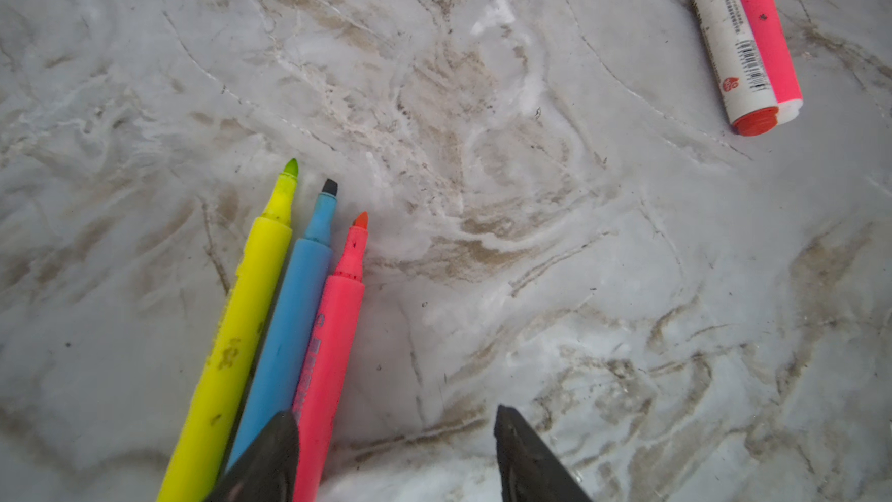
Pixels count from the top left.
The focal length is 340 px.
If objects are stored in an array ordered by image column, with index 0 at the left, which gets index 0: the stubby red plastic cap at column 752, row 125 or the yellow pen at column 201, row 446?
a. the yellow pen
b. the stubby red plastic cap
a
If the lens is focused on the stubby red plastic cap at column 752, row 125, should I tell the photographer to turn the focus farther or nearer to sharpen the yellow pen at column 201, row 446?
a. nearer
b. farther
a
From the camera's perspective, is 'to the right of the blue pen at column 289, row 330' a wrong description of where the stubby red plastic cap at column 752, row 125 is?
a. no
b. yes
a
If the gripper visits the yellow pen at column 201, row 446 and then comes home, is the homeward part of the trip rightward as seen from the wrist camera?
a. no
b. yes
b
